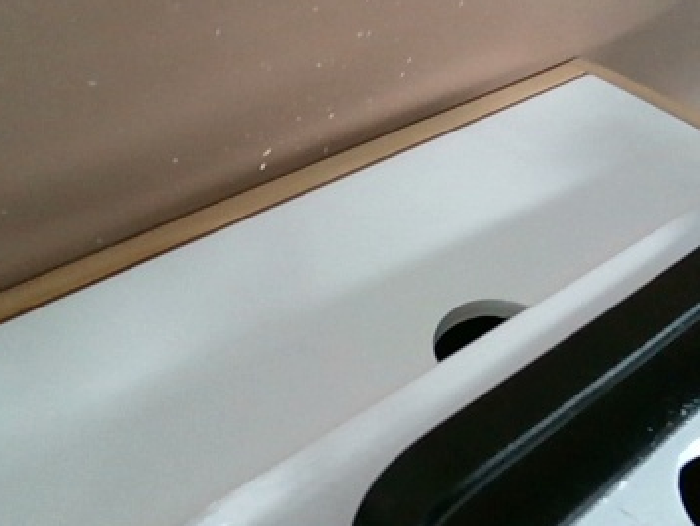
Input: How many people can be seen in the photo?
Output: None
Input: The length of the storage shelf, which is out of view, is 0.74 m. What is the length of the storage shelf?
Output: 0.74 m
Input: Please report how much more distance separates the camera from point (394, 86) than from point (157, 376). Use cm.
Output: 6.8
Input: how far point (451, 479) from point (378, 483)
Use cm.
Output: 1.6
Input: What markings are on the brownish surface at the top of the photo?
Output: It is dotted with small, pale specks.
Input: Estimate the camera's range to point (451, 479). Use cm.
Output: 16.0
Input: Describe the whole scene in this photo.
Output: A smooth white surface edged with a tan strip runs diagonally across the view, with a brownish, speckled surface beyond it. A round-edged dark hole is partly visible in the white surface. A white and black object, probably part of the gripper or its mount, fills the lower right.
